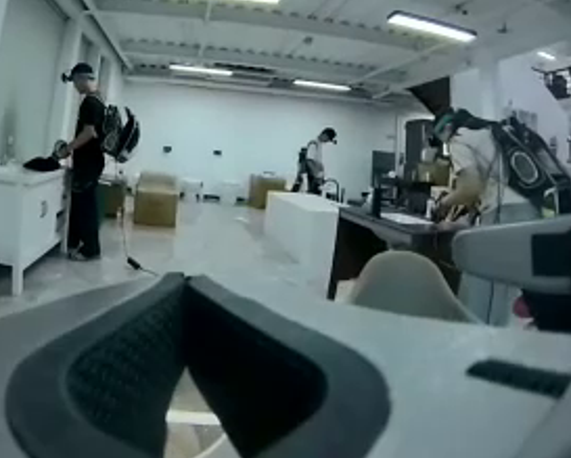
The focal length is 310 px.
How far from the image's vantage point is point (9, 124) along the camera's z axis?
1942mm

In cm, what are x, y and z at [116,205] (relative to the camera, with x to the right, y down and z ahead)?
(-221.9, -21.4, 387.3)

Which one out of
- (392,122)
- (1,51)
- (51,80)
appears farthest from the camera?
(392,122)

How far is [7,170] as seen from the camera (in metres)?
1.561

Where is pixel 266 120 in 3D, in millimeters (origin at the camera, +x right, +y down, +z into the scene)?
(-246, -1687, 4866)

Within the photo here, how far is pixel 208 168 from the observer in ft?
15.486

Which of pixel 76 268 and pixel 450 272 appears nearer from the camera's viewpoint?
pixel 450 272

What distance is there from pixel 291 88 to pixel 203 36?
1.673 metres

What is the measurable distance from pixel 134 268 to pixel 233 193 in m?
2.532

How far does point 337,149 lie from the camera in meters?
5.350

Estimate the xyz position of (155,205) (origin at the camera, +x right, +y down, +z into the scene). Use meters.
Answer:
(-1.672, -0.246, 3.975)

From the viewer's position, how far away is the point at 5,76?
5.573 ft

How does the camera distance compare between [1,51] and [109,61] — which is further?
[109,61]

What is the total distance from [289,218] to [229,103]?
2.116m

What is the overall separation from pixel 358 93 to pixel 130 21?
12.773 ft

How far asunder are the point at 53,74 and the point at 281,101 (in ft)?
11.301

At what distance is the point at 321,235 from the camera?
351.3 centimetres

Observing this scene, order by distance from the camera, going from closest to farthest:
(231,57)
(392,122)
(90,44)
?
(90,44), (231,57), (392,122)

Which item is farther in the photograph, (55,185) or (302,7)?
(302,7)

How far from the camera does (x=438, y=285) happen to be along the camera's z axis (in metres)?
1.135

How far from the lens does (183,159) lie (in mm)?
4581

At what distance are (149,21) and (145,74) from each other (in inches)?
43.92

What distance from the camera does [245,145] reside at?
4833mm
